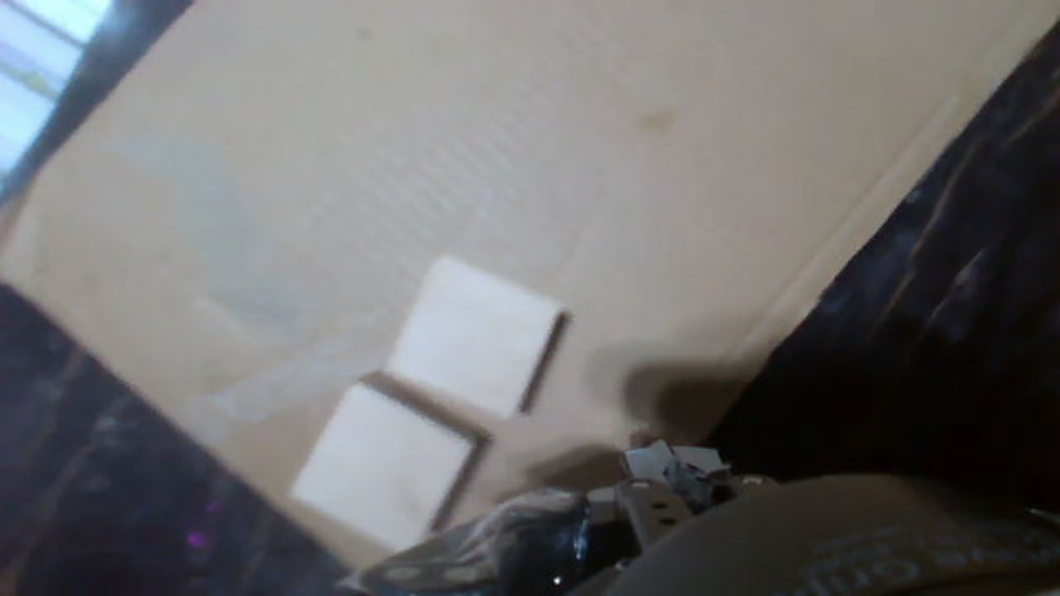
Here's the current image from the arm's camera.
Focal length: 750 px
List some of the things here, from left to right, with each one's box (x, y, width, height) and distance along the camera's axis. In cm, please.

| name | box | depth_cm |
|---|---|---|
| brown cardboard sheet | [0, 0, 1060, 563] | 32.9 |
| white square block | [292, 384, 182, 169] | 27.7 |
| white square block | [386, 257, 175, 162] | 28.1 |

